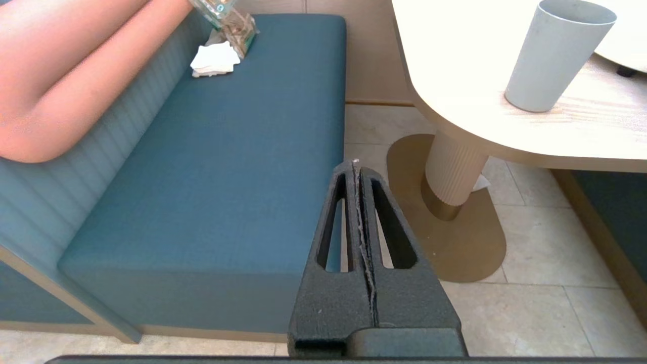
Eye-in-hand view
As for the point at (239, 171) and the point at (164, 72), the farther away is the point at (164, 72).
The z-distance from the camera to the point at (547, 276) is 106.4 cm.
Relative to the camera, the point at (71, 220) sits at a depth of 61.6 cm.
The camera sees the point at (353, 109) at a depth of 165.0 cm.
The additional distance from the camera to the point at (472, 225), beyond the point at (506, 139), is 80.9 cm.
